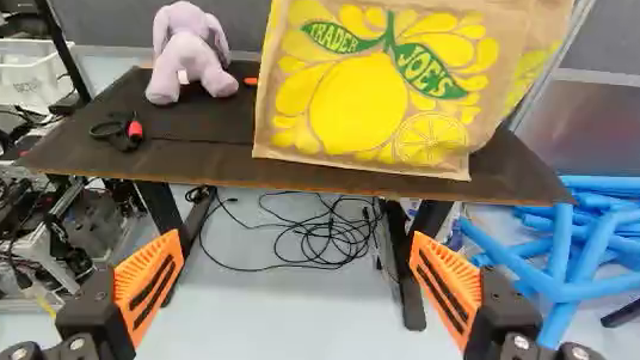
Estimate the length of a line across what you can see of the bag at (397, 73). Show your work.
Physical span ≈ 44.5 cm
Edges: (263, 53), (524, 92)
Apparent span = √((524 − 263)² + (92 − 53)²) = 264 px
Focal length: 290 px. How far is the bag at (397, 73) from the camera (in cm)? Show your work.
Distance = focal length × physical span / apparent span = 290 × 44.5 / 264 = 48.9 cm
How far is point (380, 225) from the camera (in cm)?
126.7
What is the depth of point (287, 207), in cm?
136.0
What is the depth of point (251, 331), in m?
0.939
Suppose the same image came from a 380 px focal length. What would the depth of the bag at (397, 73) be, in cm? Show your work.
Distance = focal length × physical span / apparent span = 380 × 44.5 / 264 = 64.1 cm
